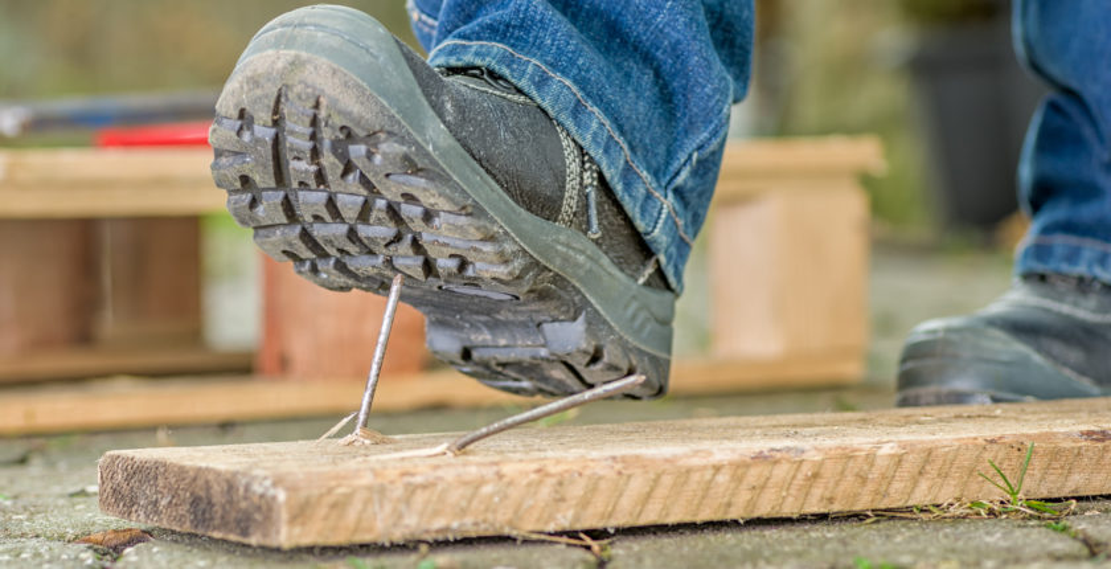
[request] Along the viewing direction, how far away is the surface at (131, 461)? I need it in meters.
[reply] That's 0.892 m.
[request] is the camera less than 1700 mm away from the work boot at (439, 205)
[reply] yes
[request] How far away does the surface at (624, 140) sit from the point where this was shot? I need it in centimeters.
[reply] About 99.0 cm from the camera.
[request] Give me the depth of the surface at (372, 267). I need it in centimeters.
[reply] Somewhere near 93.9 cm.
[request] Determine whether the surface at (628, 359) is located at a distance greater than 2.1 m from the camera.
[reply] no
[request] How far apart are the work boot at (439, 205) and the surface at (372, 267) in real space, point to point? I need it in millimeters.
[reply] It's about 59 mm.
